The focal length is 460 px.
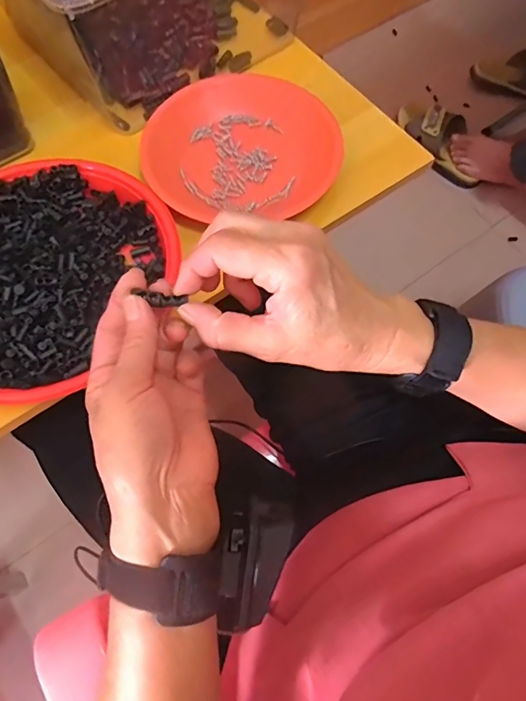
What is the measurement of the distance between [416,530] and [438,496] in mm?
36

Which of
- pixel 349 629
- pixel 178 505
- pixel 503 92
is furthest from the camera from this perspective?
pixel 503 92

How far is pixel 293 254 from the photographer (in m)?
0.227

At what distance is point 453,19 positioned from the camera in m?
1.292

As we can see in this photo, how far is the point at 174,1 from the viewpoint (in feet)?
1.779

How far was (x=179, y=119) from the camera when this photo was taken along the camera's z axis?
0.478 meters

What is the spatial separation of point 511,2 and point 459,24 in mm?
175

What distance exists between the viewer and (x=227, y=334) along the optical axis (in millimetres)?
253

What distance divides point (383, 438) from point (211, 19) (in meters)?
0.522

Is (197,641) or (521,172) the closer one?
(197,641)

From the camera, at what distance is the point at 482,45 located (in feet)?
4.271

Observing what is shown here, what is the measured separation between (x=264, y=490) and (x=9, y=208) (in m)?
0.384

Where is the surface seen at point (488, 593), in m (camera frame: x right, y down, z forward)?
(0.116, 0.125, 0.234)

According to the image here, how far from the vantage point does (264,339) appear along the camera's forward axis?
25.2cm

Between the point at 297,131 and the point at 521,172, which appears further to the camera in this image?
the point at 521,172

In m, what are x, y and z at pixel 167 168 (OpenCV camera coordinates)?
(-0.096, -0.182, 0.457)

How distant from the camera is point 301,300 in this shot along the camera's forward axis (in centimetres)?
23.4

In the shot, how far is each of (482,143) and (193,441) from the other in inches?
42.53

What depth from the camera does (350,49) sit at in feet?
4.544

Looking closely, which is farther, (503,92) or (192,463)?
(503,92)

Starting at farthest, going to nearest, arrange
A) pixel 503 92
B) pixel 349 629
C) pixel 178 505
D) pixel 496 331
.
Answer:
pixel 503 92
pixel 496 331
pixel 349 629
pixel 178 505

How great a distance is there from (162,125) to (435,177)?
848 mm

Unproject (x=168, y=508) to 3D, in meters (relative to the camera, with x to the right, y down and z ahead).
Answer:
(-0.047, 0.078, 0.226)
